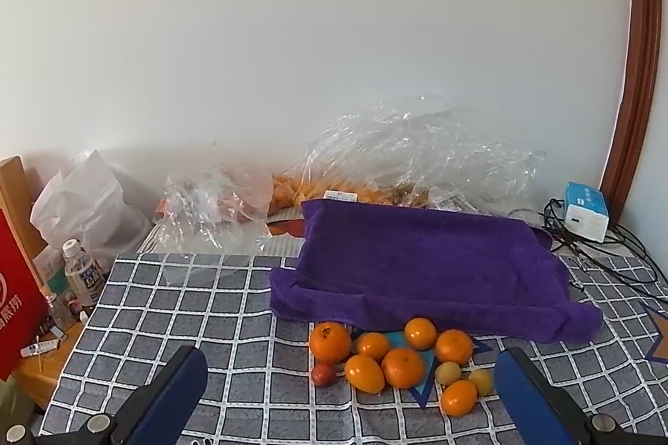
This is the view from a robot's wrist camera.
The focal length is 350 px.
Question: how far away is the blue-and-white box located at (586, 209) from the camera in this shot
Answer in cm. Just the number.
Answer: 52.7

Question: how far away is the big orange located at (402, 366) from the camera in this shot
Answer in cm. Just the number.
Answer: 30.5

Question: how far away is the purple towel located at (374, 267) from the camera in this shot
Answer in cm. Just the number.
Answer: 45.6

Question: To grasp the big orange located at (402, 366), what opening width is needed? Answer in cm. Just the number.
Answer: 3.8

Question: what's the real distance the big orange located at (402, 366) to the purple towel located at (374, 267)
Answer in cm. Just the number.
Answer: 17.4

